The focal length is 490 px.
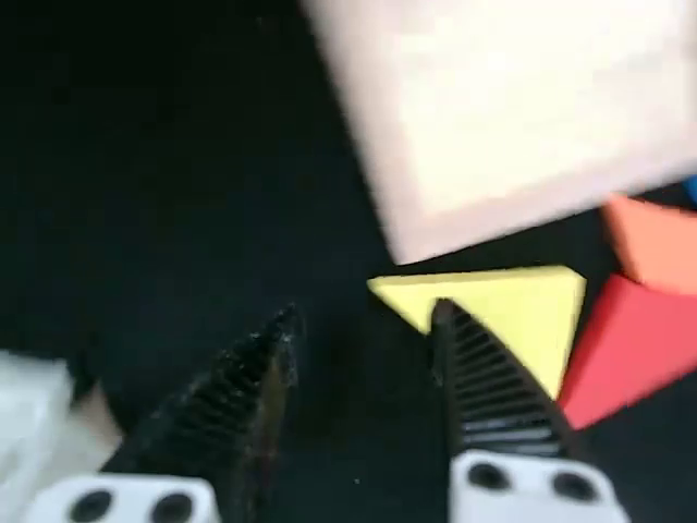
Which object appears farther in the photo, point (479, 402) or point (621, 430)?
point (621, 430)

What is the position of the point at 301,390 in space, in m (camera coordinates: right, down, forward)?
(-0.014, 0.047, 0.169)

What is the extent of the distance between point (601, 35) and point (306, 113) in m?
0.091

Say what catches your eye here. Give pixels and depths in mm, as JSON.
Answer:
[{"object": "yellow triangle", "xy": [501, 312], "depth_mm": 169}]

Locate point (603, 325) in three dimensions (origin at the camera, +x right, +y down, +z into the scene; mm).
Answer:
(96, 26, 181)

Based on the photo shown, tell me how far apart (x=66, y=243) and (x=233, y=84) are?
0.064m

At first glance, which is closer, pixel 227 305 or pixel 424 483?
pixel 227 305

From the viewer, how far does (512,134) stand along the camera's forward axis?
0.151 meters

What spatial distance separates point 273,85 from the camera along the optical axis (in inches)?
5.26

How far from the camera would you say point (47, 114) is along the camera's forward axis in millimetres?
125

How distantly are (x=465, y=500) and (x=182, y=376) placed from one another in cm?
11.0

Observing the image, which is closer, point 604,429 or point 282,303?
point 282,303

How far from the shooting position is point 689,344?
0.193 m

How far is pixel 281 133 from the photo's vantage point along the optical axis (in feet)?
0.454

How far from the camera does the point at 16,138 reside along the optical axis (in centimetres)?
12.6

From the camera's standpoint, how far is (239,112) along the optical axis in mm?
134

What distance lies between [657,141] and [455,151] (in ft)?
0.228

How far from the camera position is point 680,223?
0.176 m
